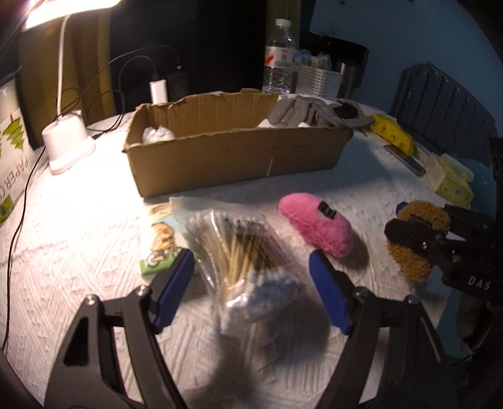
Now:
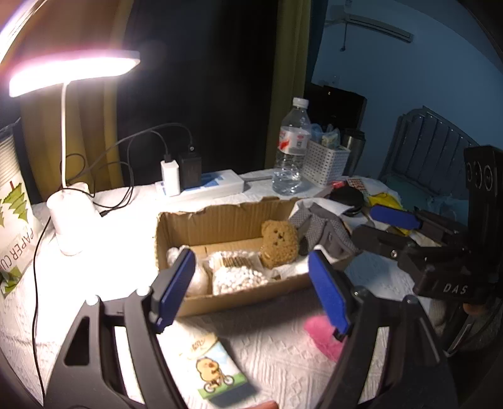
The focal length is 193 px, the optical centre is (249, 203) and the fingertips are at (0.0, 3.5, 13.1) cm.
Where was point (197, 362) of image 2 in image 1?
[152, 226]
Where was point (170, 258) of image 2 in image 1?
[146, 136]
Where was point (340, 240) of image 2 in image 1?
[326, 114]
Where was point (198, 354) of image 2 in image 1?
[155, 217]
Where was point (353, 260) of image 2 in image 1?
[345, 149]
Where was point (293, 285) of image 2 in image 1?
[275, 156]
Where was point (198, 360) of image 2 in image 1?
[153, 224]
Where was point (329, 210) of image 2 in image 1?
[315, 100]
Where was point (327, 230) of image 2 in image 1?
[313, 110]
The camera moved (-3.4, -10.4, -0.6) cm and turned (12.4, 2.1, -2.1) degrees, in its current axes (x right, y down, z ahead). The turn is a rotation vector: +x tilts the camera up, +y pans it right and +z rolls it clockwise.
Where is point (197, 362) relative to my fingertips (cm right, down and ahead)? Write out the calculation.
Match in image 1: (152, 226)
Lens distortion: too large to triangulate
Estimated depth ≈ 12.9 cm
Right of the camera ≈ -4.8 cm
Down from the camera ≈ 14.8 cm
From the fingertips = (right, down, depth) − fingertips = (-4.8, 14.8, 12.9) − (0.0, 3.5, 13.1) = (-4.8, 11.3, -0.2) cm
If I closed now, would that point be between the fingertips? no
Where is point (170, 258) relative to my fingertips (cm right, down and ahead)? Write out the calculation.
Match in image 1: (146, 136)
Lens distortion: too large to triangulate
Estimated depth ≈ 20.4 cm
Right of the camera ≈ -9.2 cm
Down from the camera ≈ 6.4 cm
From the fingertips = (right, down, depth) − fingertips = (-9.2, 6.4, 20.4) − (0.0, 3.5, 13.1) = (-9.2, 2.9, 7.3) cm
If I closed now, would that point be between the fingertips? no
